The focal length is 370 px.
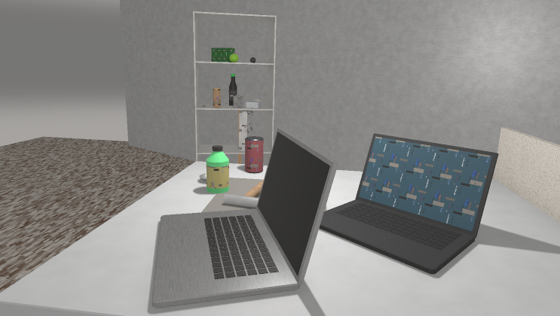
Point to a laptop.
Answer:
(416, 201)

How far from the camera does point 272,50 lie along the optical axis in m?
2.60

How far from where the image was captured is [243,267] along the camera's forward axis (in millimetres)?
669

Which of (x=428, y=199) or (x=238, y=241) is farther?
(x=428, y=199)

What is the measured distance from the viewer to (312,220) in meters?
0.62

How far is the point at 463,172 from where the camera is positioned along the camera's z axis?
0.87m

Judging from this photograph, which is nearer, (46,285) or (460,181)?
(46,285)

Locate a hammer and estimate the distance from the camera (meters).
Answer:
[244, 199], 0.984 meters

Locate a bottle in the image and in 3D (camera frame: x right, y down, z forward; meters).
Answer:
(217,171), at (-0.180, 0.038, 1.074)

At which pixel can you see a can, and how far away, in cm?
(254, 154), 129.4 cm

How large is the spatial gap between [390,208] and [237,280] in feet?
1.62

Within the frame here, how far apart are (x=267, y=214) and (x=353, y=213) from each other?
228mm

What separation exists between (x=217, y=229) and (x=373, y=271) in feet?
1.11

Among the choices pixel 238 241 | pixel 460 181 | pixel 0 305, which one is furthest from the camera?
pixel 460 181

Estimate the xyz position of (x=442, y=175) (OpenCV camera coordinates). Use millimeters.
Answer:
(388, 42, 897)

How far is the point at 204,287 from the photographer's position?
0.61 metres

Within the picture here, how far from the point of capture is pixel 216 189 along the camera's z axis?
1087mm

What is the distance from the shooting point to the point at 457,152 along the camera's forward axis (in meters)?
0.89

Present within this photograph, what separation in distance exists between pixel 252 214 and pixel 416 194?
0.41 meters

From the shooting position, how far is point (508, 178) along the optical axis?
1.22 m

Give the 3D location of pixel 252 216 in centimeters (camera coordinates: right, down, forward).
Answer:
(-6.6, 14.0, 90.0)
